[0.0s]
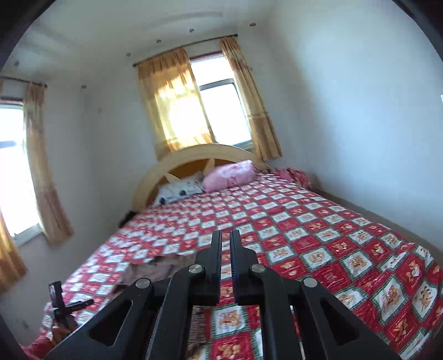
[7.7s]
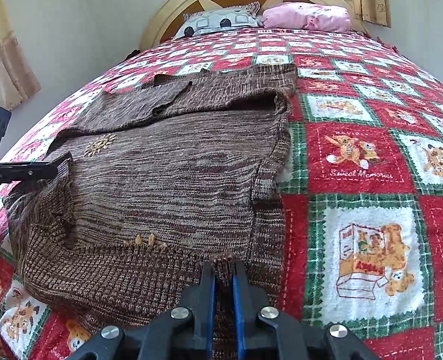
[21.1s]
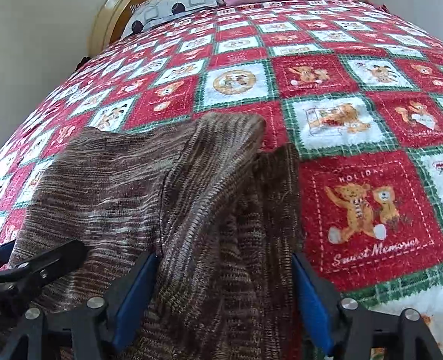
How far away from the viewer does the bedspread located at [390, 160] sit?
0.4 feet.

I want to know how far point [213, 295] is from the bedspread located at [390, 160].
0.5 feet.

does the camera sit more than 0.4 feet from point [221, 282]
No.

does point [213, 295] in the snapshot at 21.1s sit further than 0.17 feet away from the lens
Yes.

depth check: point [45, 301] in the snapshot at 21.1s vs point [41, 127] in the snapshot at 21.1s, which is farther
Point [41, 127] in the snapshot at 21.1s.

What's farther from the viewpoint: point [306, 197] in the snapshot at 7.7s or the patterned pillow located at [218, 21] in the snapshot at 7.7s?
The patterned pillow located at [218, 21] in the snapshot at 7.7s.

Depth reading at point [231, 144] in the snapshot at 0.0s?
7.0 feet.

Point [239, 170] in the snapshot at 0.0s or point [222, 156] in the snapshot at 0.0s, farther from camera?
Point [222, 156] in the snapshot at 0.0s.

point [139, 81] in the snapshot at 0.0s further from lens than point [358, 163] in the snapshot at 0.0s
Yes.

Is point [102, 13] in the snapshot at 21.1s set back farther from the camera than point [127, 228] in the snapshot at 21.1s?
Yes.

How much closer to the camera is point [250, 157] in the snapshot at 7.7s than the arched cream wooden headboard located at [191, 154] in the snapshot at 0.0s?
6.1 feet.

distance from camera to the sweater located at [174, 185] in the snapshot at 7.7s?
0.5 feet.

